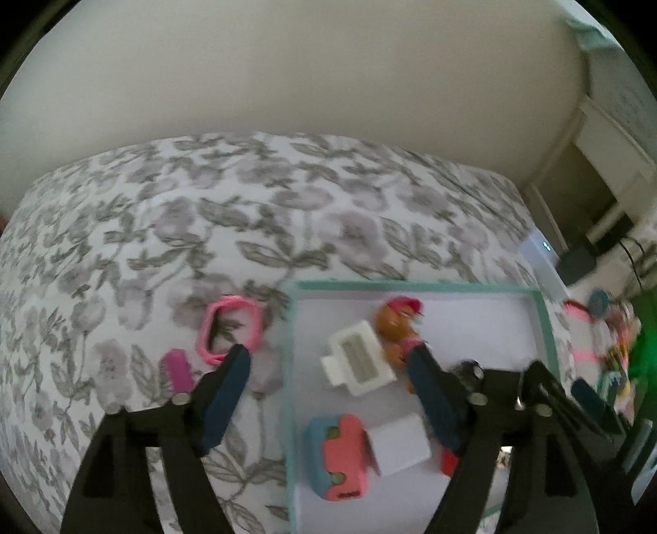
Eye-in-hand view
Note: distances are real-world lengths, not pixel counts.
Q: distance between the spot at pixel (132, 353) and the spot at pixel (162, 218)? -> My estimate is 16.3 cm.
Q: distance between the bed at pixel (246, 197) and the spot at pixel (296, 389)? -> My estimate is 21.9 cm.
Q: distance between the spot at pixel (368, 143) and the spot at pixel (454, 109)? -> My estimate is 18.1 cm.
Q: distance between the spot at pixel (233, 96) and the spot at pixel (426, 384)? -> My estimate is 46.5 cm.
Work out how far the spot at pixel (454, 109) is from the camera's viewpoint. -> Somewhere near 32.5 cm.
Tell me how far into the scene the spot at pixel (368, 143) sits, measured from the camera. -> Approximately 35.8 cm.
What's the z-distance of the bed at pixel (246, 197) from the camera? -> Roughly 27.9 cm from the viewpoint.
